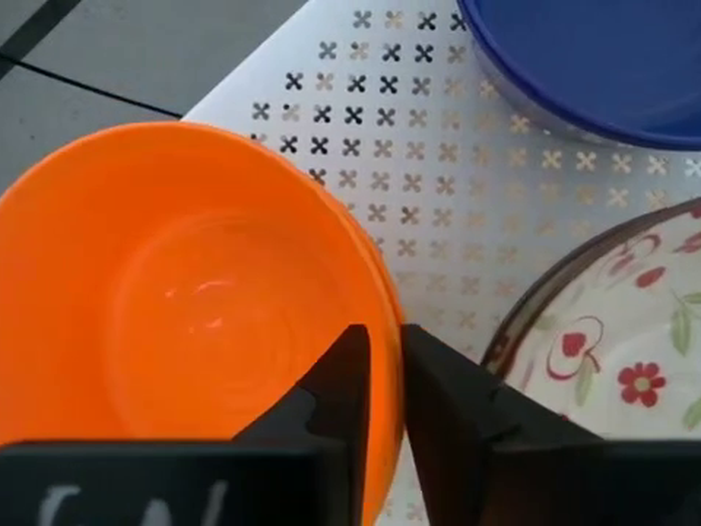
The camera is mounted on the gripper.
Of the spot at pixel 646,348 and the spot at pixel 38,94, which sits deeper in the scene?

the spot at pixel 38,94

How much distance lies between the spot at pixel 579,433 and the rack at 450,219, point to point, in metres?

approx. 0.105 m

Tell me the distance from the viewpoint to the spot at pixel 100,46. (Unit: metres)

approx. 1.126 m

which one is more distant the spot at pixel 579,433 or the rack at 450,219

the rack at 450,219

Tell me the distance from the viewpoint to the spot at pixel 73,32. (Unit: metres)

approx. 1.134 m

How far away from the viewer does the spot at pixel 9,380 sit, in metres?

approx. 0.127 m

